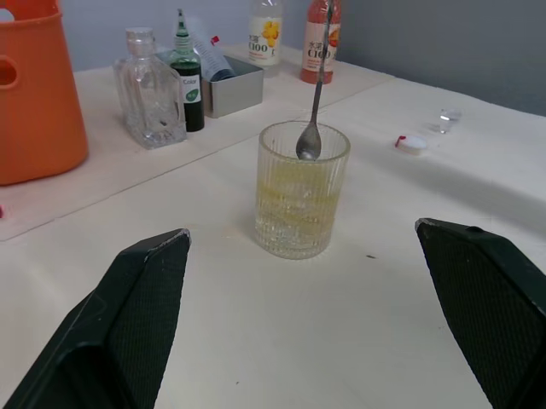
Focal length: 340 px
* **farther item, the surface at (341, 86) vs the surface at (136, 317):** the surface at (341, 86)
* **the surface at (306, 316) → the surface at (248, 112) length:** 36.3 centimeters
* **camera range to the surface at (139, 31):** 37.1 centimeters
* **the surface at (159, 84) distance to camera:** 38.4 centimeters
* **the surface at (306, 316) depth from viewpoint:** 23.6 centimeters
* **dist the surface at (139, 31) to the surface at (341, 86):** 39.4 centimeters
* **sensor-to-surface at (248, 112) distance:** 51.9 centimeters
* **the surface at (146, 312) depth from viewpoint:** 6.9 centimeters
